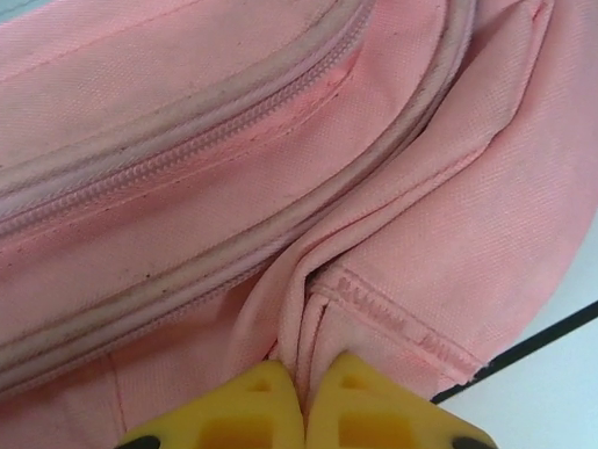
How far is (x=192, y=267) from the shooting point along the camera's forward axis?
10.6 cm

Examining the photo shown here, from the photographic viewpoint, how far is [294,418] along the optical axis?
6.9 cm

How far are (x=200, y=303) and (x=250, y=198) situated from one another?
2.7 centimetres

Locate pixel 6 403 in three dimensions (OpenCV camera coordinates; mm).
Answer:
(-71, 44, 111)

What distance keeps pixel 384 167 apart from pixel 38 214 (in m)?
0.079

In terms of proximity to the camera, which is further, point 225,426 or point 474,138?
point 474,138

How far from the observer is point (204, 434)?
0.226 ft

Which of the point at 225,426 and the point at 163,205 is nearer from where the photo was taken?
the point at 225,426

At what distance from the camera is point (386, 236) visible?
0.320 feet

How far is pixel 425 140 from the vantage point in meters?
0.103

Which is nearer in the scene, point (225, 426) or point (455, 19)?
point (225, 426)

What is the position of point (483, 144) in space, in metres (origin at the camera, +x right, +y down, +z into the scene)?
(0.041, -0.018, 0.102)

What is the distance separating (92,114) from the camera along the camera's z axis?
101 mm

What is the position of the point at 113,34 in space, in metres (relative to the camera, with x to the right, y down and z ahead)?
(-0.044, -0.045, 0.107)

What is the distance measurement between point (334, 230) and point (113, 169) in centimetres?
5.0

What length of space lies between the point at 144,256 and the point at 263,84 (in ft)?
0.157

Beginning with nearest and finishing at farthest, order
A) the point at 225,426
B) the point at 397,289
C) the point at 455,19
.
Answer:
the point at 225,426 → the point at 397,289 → the point at 455,19

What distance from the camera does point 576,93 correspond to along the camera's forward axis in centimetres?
11.0

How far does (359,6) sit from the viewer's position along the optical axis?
10.8 centimetres

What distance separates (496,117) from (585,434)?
0.088 m

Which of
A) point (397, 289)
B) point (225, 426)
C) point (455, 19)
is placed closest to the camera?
point (225, 426)

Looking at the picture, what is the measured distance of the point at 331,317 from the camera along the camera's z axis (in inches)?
3.62

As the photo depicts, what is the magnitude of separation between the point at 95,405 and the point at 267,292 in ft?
0.174
